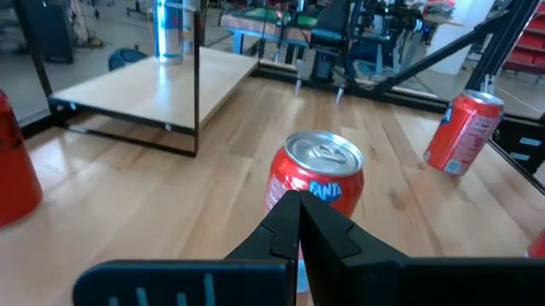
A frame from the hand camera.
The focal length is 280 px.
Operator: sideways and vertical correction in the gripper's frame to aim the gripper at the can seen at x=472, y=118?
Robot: 26.3 cm right, 2.5 cm down
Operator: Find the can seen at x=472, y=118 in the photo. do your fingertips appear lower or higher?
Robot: Lower
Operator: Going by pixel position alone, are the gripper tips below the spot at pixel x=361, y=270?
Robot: No
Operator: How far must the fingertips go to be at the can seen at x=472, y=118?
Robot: Approx. 38.3 cm
